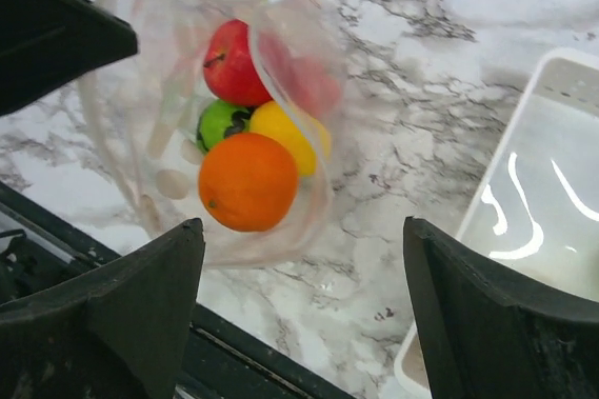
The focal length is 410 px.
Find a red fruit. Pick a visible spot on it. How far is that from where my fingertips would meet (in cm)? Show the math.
Where the fingertips would meet: at (304, 229), depth ≈ 14.9 cm
Red fruit: at (230, 73), depth ≈ 33.6 cm
Ahead = object depth - fingertip depth = 33.6 - 14.9 = 18.7 cm
Right of the fingertips ≈ -6.8 cm
Down from the fingertips ≈ -10.3 cm
Straight-line distance = √(ahead² + right² + down²) = √(18.7² + (-6.8)² + (-10.3)²) = 22.4 cm
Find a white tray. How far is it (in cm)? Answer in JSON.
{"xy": [562, 204], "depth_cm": 37.9}
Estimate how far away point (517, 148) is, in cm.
39.2
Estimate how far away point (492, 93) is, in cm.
40.4
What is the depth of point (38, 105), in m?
0.54
